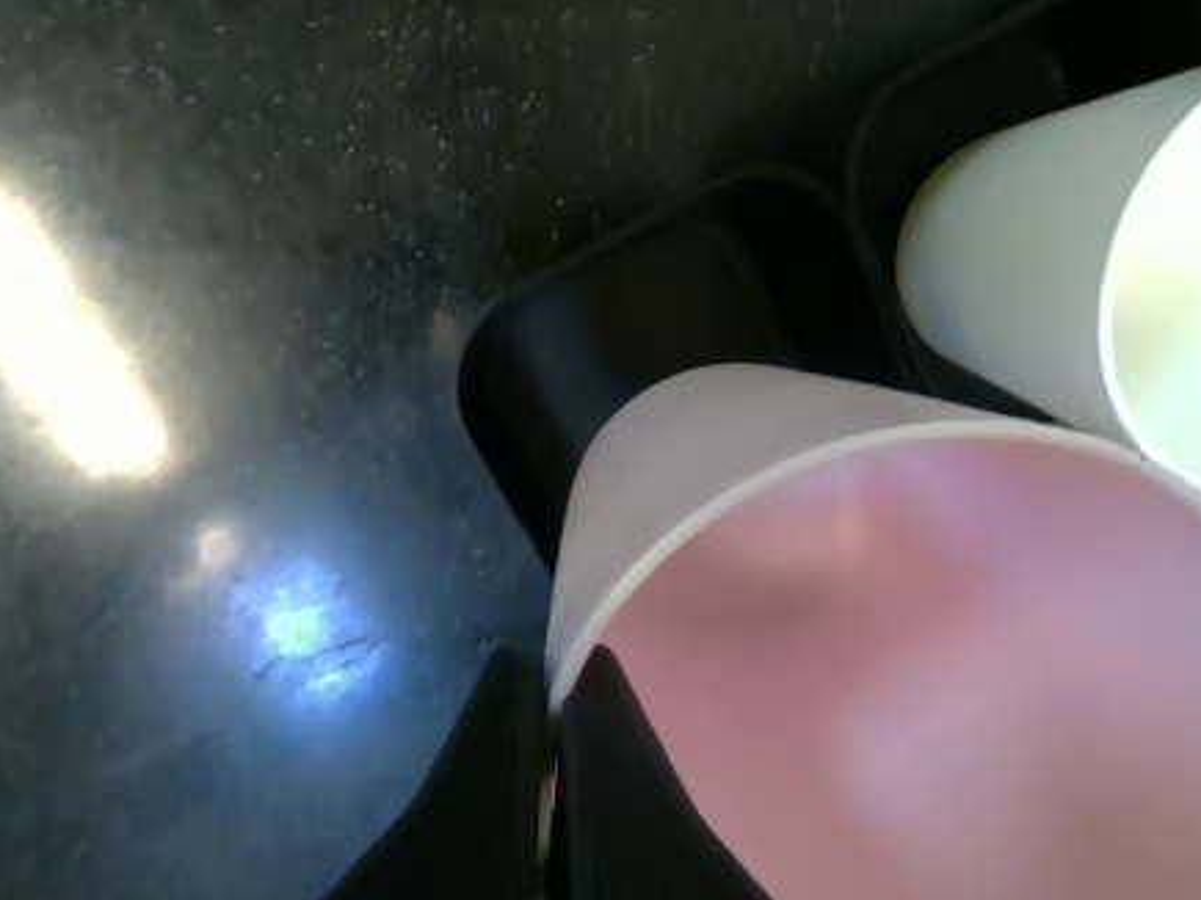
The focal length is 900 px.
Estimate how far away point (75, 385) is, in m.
0.20
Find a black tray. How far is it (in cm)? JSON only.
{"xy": [727, 280], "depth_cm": 22.2}
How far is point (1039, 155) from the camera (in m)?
0.18
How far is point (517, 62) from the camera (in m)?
0.21
